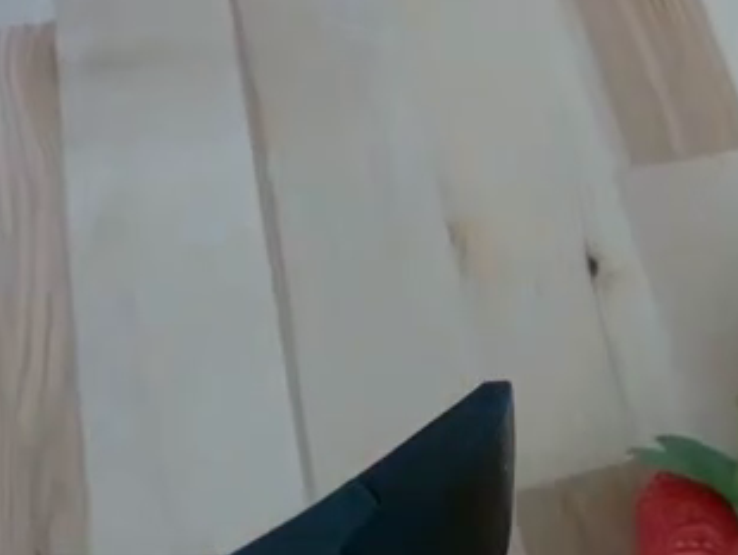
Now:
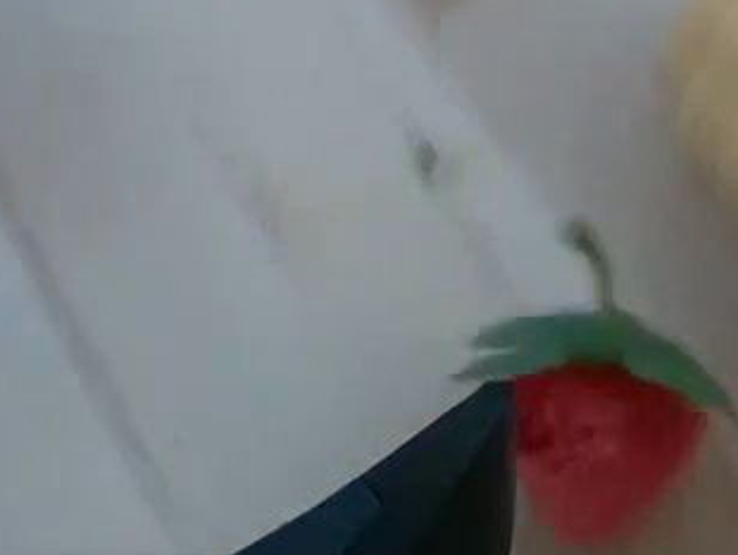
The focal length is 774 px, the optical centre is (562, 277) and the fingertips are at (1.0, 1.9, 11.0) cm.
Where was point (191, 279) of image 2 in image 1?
[384, 278]
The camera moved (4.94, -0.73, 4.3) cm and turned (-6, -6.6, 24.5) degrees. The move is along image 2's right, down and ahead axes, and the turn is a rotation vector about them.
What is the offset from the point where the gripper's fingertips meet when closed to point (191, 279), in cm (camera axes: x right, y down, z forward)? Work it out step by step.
Match in image 1: (384, 278)
Lens distortion: small
Without the rotation = (384, 278) rotated by (6, 6.6, -24.5) degrees = (472, 254)
Parallax in x = 472 - 191 = 281 px
Pixels from centre = 472 - 562 = -90 px
Depth = (focal length * move right - pixels from centre * move ahead) / parallax = (774 * 4.94 - (-90) * 4.3) / 281 = (3823.56 - (-387)) / 281 = 4210.56 / 281 = 15.0 cm
Right of the camera = (x - centre x) * depth / focal length = (191 - 562) * 15.0 / 774 = -7.2 cm
Down from the camera = (y - centre y) * depth / focal length = (279 - 277) * 15.0 / 774 = 0.0 cm
Offset = (right, down, depth) - fingertips = (-7.2, 0.0, 15.0) - (1.0, 1.9, 11.0) = (-8.2, -1.9, 4.0) cm
Between the fingers? no
